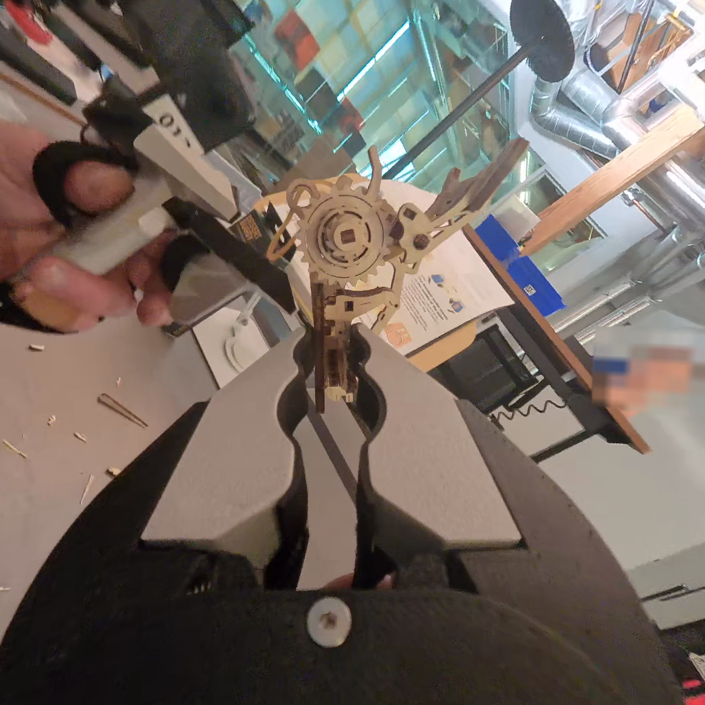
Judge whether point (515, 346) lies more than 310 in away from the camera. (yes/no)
No.
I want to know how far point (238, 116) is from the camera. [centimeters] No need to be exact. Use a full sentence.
From the lens, point (238, 116) is about 25 cm away.
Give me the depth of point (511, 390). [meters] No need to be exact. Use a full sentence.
The estimated depth of point (511, 390) from the camera is 2.32 m.
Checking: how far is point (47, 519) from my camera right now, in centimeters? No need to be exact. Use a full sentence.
The depth of point (47, 519) is 26 cm.
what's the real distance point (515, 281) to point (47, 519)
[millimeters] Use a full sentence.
As the crow flies, point (515, 281) to point (47, 519) is 1802 mm.
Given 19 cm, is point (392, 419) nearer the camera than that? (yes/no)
Yes.
